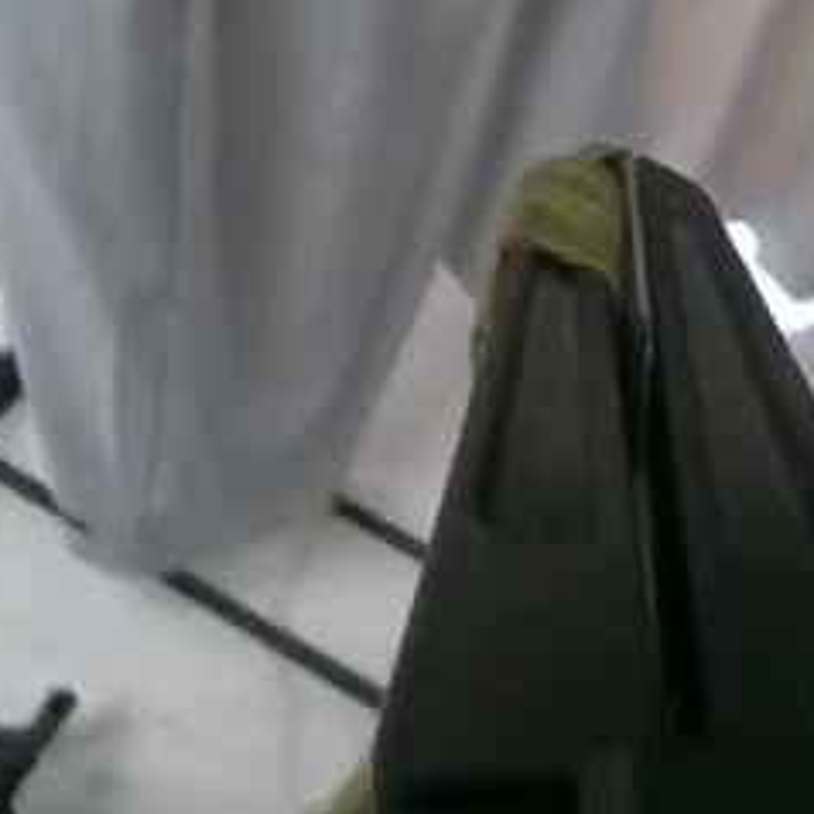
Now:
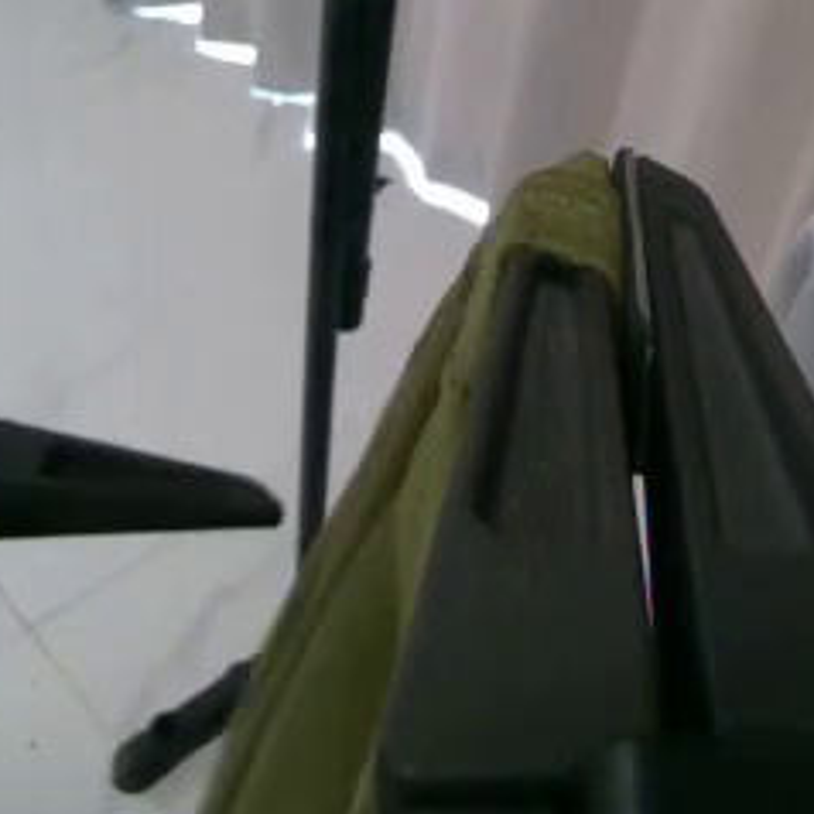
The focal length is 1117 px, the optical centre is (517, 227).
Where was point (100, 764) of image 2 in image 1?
out of view
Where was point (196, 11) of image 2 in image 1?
out of view
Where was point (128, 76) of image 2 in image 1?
out of view
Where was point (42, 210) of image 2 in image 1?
out of view
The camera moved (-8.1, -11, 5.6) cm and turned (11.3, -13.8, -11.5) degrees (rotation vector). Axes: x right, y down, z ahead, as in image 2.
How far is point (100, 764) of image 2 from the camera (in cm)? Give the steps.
Match in image 1: out of view, so can't triangulate
Estimated depth ≈ 98.3 cm
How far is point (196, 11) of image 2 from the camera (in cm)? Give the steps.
Match in image 1: out of view, so can't triangulate
Estimated depth ≈ 190.5 cm
